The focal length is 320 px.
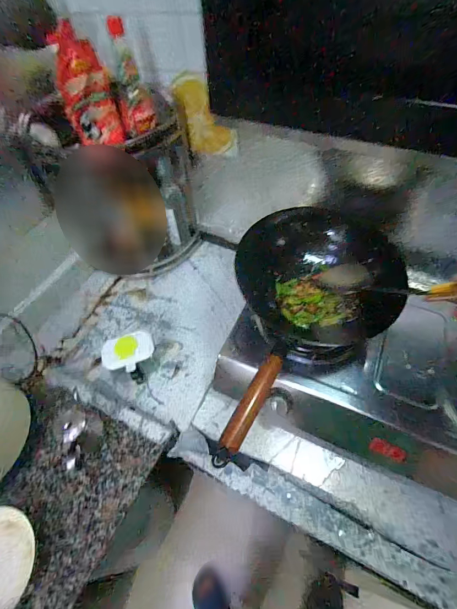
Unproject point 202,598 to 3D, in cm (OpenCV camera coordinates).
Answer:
(-8.8, 100.8, 109.4)

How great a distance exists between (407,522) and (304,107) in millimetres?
794

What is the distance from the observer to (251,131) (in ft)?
2.28

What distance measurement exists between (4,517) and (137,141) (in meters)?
0.80

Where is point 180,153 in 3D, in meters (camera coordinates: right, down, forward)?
(-0.118, -0.368, 0.780)

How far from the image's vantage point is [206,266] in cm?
96.6

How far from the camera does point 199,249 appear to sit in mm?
1007

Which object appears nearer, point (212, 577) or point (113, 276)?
point (113, 276)

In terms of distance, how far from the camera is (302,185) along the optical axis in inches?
29.60

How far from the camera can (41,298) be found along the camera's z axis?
86.2 centimetres

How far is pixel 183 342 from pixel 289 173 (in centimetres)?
48.6

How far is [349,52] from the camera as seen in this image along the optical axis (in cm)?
53.8

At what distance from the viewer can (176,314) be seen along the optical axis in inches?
34.52

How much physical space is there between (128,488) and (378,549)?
1.539 ft

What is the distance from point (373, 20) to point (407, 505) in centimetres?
81.7

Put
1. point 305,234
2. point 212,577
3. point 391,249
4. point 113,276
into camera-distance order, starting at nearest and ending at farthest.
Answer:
point 391,249, point 305,234, point 113,276, point 212,577

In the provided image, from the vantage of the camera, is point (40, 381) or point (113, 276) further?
point (113, 276)

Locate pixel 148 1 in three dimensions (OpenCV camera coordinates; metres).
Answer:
(-0.152, -0.575, 0.605)

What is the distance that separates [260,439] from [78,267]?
2.290ft

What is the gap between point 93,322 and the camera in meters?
0.87

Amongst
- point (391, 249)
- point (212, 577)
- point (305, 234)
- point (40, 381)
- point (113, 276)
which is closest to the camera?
point (391, 249)

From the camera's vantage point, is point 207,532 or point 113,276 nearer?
point 113,276

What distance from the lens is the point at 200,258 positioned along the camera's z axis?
98.5 cm
